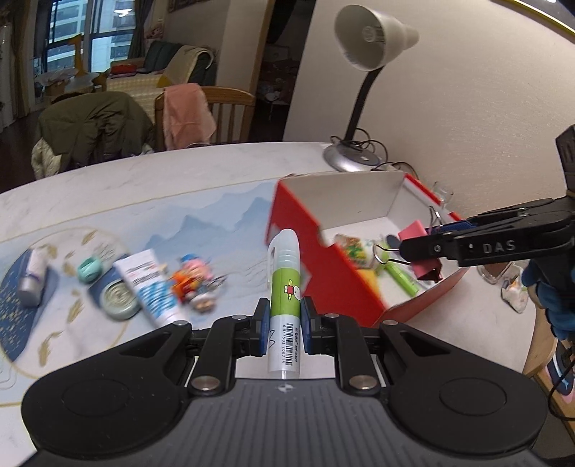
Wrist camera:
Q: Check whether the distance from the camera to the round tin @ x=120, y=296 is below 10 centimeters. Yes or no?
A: No
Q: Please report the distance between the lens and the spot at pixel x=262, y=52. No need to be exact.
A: It's about 177 centimeters away.
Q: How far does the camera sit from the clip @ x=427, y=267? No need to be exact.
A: About 18 centimeters from the camera.
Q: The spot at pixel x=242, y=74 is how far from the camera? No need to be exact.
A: The depth is 183 centimeters.
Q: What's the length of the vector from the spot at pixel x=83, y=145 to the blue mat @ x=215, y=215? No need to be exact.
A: My estimate is 96 centimeters.
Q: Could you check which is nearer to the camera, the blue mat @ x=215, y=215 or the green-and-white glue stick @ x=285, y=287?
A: The closer one is the green-and-white glue stick.
